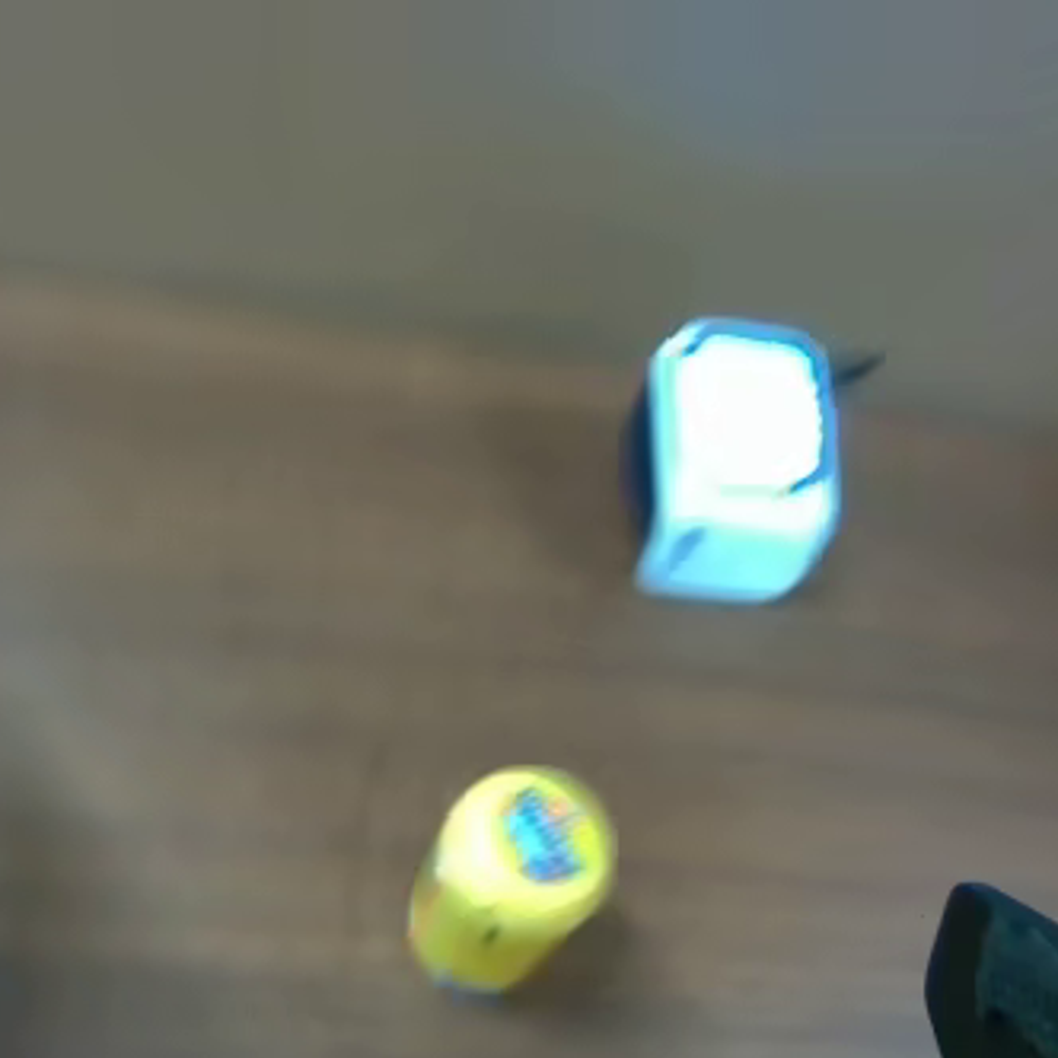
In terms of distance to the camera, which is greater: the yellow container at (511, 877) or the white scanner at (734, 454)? white scanner
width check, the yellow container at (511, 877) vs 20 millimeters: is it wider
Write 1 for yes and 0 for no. 1
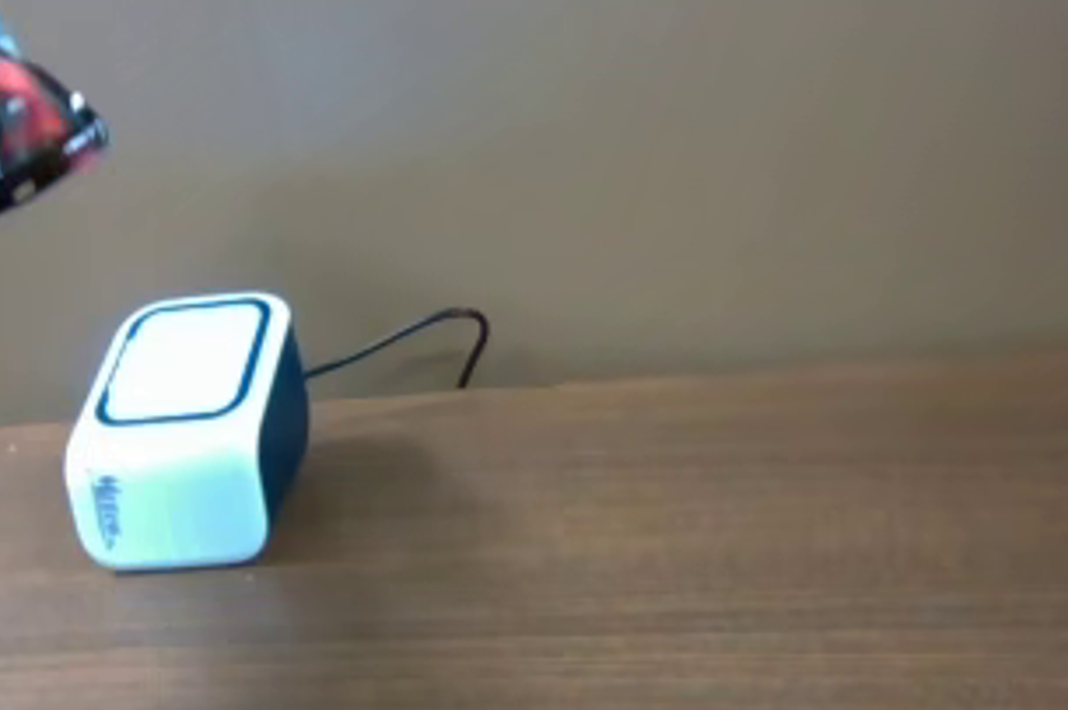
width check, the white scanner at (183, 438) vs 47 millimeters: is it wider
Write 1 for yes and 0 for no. 1
